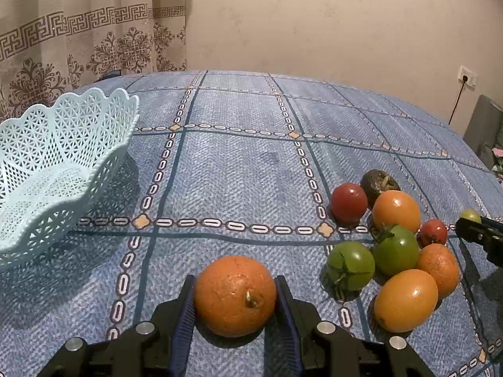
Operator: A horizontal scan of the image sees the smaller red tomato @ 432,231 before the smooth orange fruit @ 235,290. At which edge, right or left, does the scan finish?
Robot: Left
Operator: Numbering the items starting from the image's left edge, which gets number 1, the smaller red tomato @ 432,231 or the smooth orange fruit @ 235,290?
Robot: The smooth orange fruit
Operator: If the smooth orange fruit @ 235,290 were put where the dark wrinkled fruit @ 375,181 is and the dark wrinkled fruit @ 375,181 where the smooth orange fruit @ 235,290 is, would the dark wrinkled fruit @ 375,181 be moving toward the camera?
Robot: Yes
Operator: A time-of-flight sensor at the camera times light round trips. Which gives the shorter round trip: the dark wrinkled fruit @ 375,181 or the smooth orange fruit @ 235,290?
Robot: The smooth orange fruit
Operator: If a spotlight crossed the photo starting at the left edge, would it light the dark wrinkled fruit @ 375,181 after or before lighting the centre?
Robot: After
